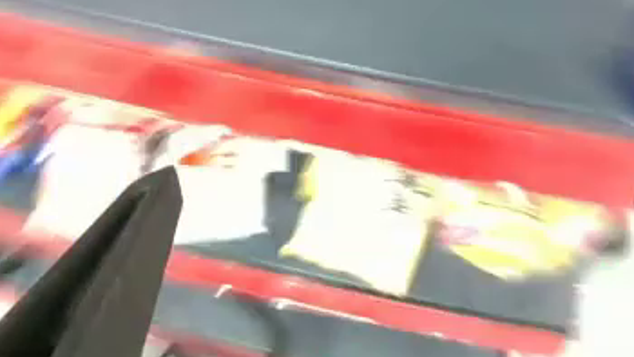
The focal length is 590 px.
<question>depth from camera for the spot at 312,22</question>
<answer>The camera is 30.1 cm from the spot at 312,22.</answer>
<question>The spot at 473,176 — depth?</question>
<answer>30.2 cm.</answer>
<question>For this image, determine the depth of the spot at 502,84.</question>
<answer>Estimated at 27.8 cm.</answer>
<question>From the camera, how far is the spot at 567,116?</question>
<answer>Its depth is about 27.1 cm.</answer>
